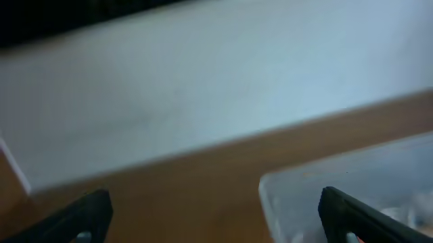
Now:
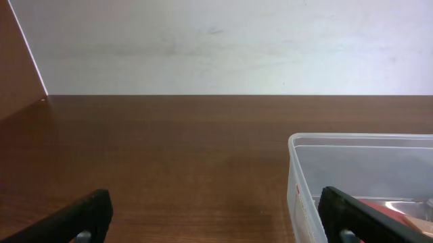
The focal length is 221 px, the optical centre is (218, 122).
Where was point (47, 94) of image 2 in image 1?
[29, 191]
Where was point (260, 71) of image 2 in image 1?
[231, 119]
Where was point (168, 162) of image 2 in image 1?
[160, 234]
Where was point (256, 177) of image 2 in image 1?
[247, 226]
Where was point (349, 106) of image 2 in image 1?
[318, 130]
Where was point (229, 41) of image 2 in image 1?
[195, 100]
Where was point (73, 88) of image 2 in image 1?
[57, 178]
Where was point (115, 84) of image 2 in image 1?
[98, 165]
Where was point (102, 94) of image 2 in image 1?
[87, 177]
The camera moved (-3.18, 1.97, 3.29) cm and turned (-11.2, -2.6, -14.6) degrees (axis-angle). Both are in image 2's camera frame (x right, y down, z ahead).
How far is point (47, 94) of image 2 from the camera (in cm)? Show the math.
Match in image 1: (29, 191)
Lens distortion: small
Corrected for the turn = (29, 191) rotated by (11.2, 2.6, 14.6) degrees = (44, 99)
Shift in y = 99 - 94 = 5 px, too small to triangulate
Estimated depth: about 67.4 cm
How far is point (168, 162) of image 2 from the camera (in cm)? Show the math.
Match in image 1: (160, 234)
Lens distortion: small
Corrected for the turn = (160, 234) rotated by (11.2, 2.6, 14.6) degrees = (155, 168)
Shift in x = 155 - 168 = -13 px
Pixels from centre = 155 - 218 = -63 px
Depth = (focal length * move right - pixels from centre * move ahead) / shift = (221 * (-3.18) - (-63) * 3.29) / (-13) = (-702.78 - (-207.27)) / (-13) = -495.51 / (-13) = 38.1 cm
